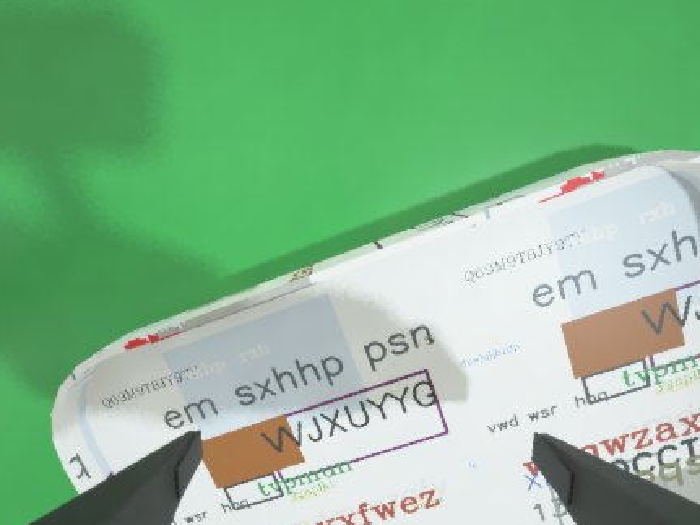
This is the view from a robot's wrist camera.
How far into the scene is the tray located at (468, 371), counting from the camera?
The camera is 14.1cm from the tray located at (468, 371).
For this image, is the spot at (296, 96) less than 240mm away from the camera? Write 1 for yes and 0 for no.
1
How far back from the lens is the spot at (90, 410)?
I'd say 13.5cm.
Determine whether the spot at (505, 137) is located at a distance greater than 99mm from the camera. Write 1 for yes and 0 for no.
1
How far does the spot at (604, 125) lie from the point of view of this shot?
About 13.1cm.
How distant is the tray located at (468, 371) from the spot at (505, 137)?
Around 8.3cm, point to point.
